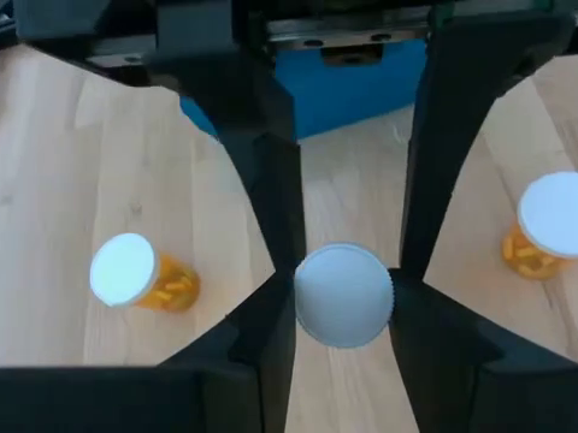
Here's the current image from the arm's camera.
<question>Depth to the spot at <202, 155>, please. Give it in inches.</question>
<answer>13.6 inches</answer>
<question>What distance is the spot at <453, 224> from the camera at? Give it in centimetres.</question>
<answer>26.2 centimetres</answer>
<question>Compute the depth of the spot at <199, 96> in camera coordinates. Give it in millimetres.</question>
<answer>111 millimetres</answer>
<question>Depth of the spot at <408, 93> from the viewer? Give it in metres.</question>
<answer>0.291 metres</answer>
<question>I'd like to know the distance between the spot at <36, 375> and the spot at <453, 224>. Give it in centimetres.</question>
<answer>26.4 centimetres</answer>
